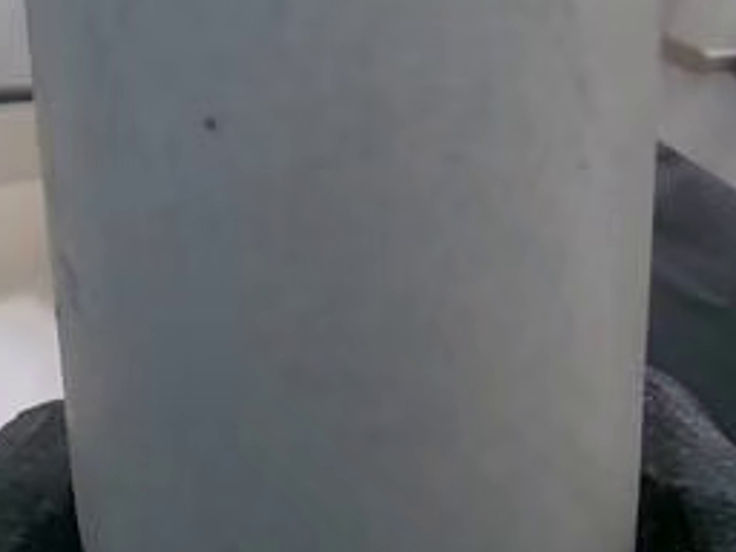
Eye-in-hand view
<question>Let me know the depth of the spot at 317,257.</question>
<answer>2.3in</answer>
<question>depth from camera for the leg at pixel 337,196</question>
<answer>2.3in</answer>
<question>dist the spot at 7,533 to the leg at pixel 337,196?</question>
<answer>1.2in</answer>
